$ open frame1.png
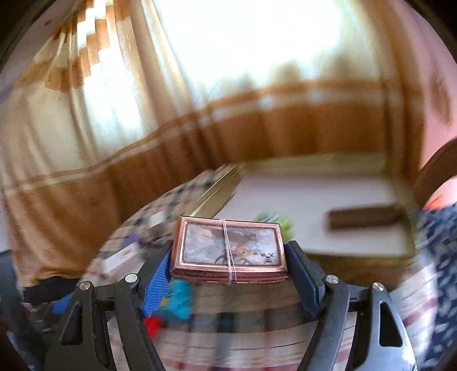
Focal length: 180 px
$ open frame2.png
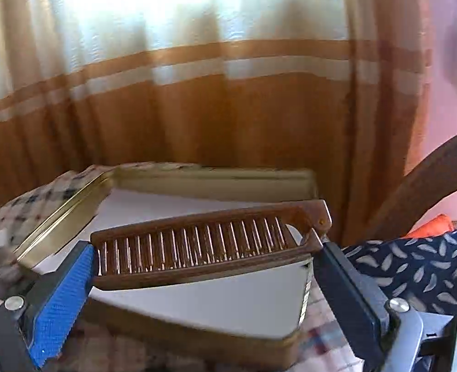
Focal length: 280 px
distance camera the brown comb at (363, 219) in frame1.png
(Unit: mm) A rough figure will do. 157
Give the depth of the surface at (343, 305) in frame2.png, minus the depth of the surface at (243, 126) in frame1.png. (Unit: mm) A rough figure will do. -441
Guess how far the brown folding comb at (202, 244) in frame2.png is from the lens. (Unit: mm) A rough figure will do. 108
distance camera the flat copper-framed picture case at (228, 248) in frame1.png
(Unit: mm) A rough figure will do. 102
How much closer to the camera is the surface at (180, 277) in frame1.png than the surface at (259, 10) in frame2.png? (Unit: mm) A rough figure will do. 324
